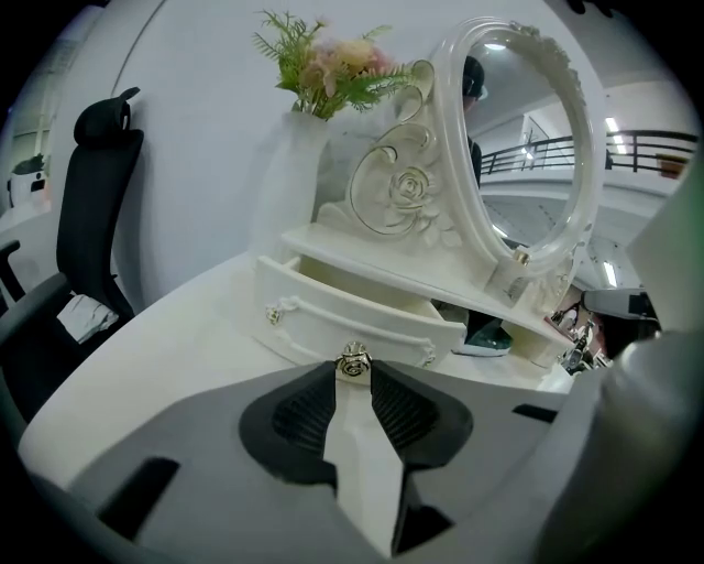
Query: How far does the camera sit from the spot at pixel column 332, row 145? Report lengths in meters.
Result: The spot at pixel column 332, row 145 has a depth from the camera of 0.241 m.
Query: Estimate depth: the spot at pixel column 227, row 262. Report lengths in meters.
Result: The spot at pixel column 227, row 262 is at a depth of 0.238 m.
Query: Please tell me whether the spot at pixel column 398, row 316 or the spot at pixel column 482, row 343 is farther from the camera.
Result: Depth comparison of the spot at pixel column 398, row 316 and the spot at pixel column 482, row 343: the farther is the spot at pixel column 482, row 343.
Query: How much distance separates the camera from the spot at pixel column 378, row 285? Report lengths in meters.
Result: The spot at pixel column 378, row 285 appears at a camera distance of 0.169 m.
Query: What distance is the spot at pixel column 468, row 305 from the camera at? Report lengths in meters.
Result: The range from the camera to the spot at pixel column 468, row 305 is 0.171 m.
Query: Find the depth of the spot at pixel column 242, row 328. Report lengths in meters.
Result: The range from the camera to the spot at pixel column 242, row 328 is 0.155 m.
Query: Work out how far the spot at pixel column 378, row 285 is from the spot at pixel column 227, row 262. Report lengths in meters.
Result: Taking depth into account, the spot at pixel column 378, row 285 and the spot at pixel column 227, row 262 are 0.248 m apart.
